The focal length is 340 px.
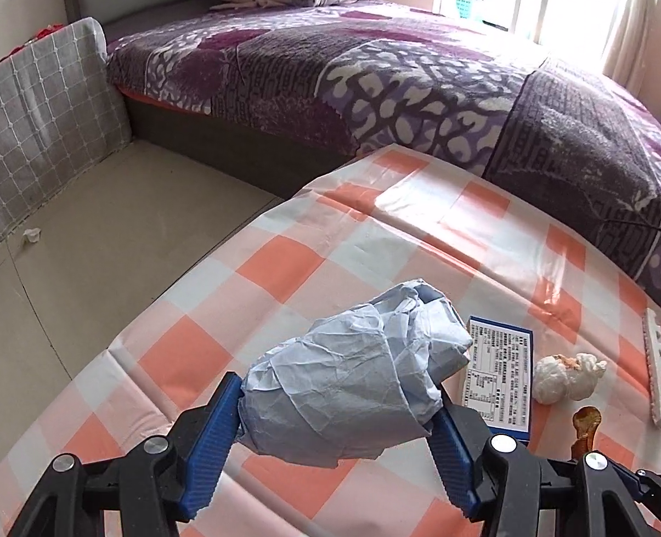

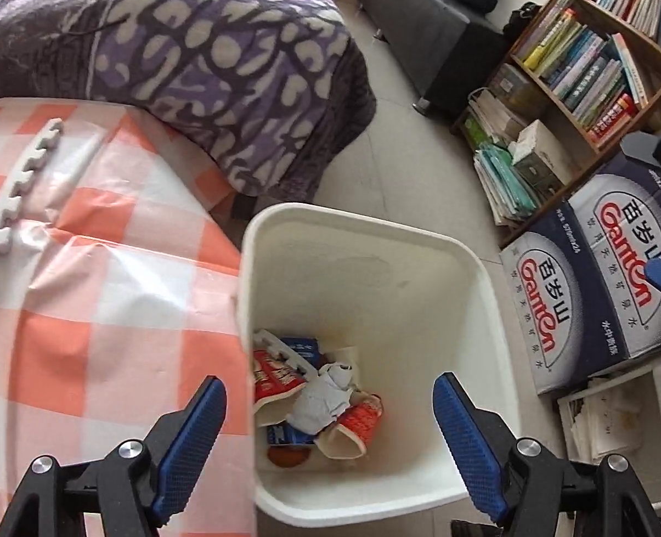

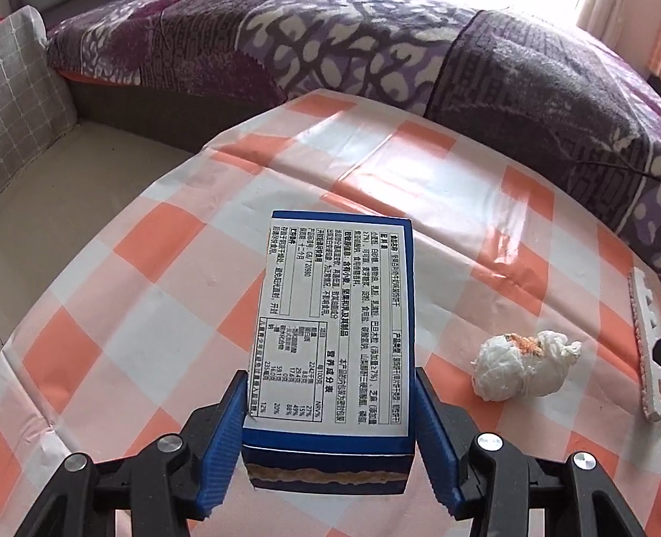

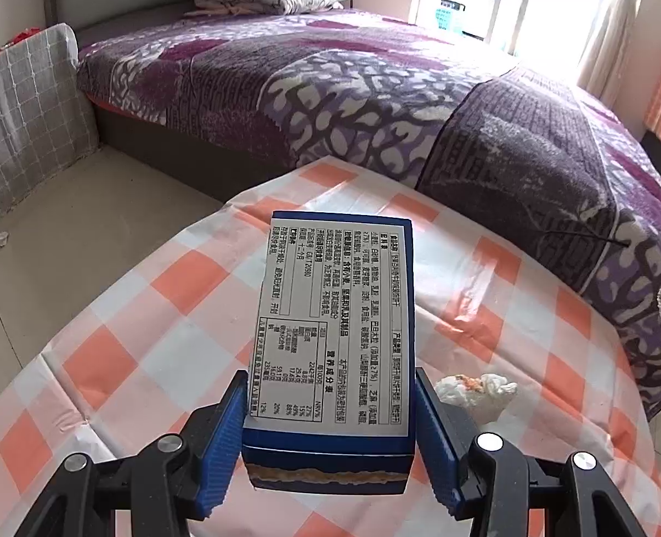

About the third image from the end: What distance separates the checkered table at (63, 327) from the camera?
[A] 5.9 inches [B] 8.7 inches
A

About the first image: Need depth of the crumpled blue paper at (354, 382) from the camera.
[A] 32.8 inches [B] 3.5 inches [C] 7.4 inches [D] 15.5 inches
B

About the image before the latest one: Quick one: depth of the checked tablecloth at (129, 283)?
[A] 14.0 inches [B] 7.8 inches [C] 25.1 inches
B

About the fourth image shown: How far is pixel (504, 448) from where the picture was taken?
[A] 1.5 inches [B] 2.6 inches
B

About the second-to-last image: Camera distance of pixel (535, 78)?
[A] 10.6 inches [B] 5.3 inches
A

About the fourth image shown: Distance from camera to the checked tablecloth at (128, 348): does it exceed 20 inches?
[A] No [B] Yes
A

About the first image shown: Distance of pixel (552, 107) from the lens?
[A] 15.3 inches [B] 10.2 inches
A

